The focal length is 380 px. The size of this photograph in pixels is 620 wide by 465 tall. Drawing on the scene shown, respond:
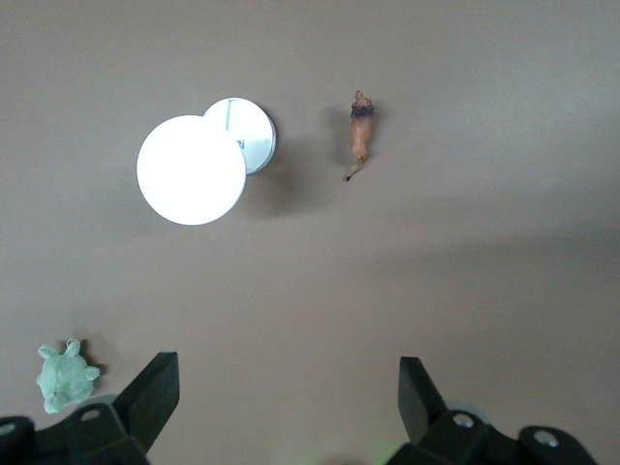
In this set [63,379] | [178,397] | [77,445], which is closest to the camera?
[77,445]

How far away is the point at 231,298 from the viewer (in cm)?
66.0

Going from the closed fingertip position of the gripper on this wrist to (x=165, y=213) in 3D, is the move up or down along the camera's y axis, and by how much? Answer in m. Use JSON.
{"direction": "up", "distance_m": 0.087}

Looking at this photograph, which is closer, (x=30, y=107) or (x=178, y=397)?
(x=178, y=397)

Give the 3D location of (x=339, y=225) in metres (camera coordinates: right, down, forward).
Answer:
(0.044, -0.019, 0.631)

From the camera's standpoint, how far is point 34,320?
68.2cm

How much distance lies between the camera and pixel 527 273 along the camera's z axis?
0.632 m

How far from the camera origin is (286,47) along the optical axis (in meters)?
0.590

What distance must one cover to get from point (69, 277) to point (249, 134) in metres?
0.419

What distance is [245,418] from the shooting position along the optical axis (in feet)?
2.285

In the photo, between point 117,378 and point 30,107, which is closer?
point 30,107

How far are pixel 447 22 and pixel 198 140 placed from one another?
43.7cm

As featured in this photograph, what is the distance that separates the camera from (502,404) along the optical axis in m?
0.671

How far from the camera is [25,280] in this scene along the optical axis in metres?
0.670

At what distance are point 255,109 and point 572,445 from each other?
1.838 ft

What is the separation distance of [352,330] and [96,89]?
1.937 ft

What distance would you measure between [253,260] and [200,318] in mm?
146

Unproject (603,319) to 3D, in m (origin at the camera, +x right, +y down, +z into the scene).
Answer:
(0.498, 0.142, 0.639)

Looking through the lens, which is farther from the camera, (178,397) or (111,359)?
(111,359)

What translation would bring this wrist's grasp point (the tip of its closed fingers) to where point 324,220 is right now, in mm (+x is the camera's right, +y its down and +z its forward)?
(29, -89, 467)

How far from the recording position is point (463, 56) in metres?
0.581

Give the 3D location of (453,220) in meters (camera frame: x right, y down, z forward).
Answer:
(0.234, -0.027, 0.622)

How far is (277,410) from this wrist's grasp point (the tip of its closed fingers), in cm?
58.9

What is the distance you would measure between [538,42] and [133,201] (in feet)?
2.299

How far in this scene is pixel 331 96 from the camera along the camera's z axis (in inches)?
23.58

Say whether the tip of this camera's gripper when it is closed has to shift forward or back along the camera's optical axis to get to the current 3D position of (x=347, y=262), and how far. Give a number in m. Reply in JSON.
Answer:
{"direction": "forward", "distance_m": 0.477}

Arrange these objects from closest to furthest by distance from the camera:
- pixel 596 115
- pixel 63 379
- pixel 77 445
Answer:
pixel 77 445 → pixel 596 115 → pixel 63 379
